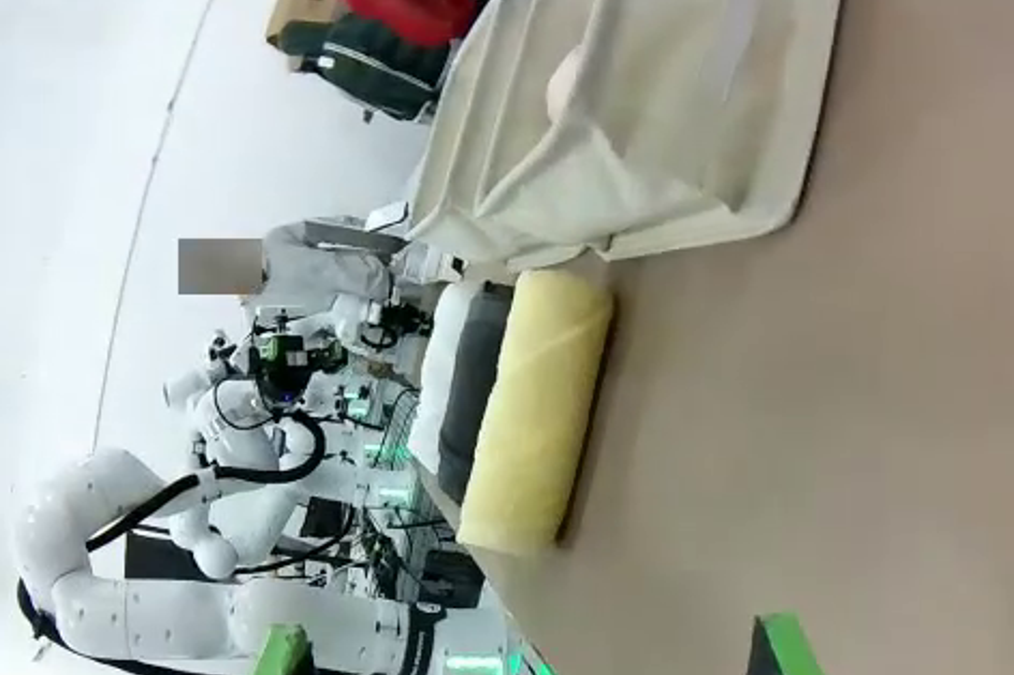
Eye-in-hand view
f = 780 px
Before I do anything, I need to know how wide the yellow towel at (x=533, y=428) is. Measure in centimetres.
~7.3cm.

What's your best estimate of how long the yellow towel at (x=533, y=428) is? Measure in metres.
~0.208m.

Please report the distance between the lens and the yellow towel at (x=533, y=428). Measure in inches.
~22.2in.

